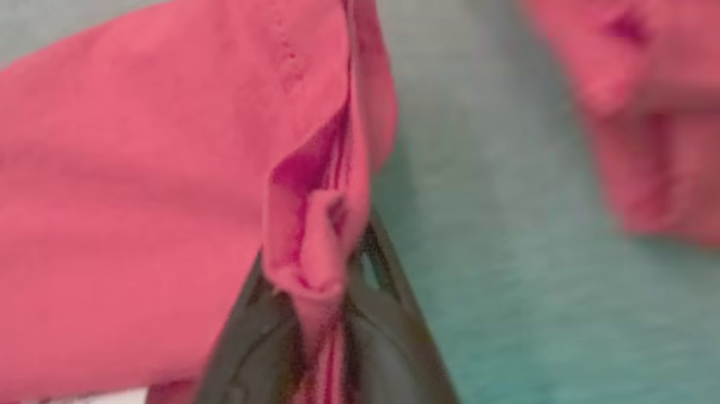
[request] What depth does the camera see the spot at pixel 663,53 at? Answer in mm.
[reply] I'd estimate 106 mm.
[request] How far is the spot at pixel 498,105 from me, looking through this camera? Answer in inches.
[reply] 5.7 in.
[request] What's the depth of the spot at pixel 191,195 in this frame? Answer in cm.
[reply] 11.8 cm from the camera.
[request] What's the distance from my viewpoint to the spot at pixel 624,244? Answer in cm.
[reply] Roughly 12.4 cm.
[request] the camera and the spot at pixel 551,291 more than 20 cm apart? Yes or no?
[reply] no
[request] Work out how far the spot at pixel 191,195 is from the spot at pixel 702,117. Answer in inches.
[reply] About 3.9 in.
